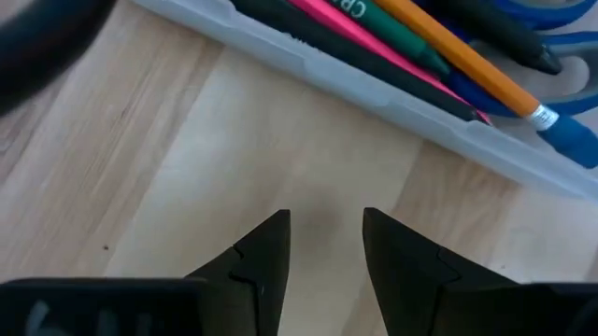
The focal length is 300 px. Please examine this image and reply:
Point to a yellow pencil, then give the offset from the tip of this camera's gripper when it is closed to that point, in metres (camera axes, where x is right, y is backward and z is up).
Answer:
(468, 61), offset (0.051, 0.000, 0.059)

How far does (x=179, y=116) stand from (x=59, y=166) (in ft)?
0.153

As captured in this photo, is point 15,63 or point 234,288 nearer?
point 234,288

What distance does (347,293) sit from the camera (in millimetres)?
120

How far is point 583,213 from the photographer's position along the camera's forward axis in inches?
5.26

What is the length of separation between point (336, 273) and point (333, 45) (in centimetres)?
8.7

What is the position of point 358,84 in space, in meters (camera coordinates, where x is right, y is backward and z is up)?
(0.021, -0.114, 0.033)

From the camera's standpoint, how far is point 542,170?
0.400 feet

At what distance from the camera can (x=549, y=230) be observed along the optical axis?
13.1cm

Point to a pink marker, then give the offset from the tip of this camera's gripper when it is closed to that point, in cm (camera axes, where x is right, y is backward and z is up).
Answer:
(368, 42), offset (1.5, -0.2, 6.7)

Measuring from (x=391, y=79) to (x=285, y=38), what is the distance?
42mm

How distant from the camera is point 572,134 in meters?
0.113

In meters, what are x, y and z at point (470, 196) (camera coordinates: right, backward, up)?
(0.072, -0.127, -0.011)

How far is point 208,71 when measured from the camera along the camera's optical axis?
11.7 cm

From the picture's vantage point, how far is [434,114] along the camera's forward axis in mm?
114

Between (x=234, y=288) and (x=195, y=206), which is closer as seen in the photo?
(x=234, y=288)

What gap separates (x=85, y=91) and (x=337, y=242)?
111 millimetres

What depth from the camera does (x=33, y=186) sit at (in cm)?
10.8
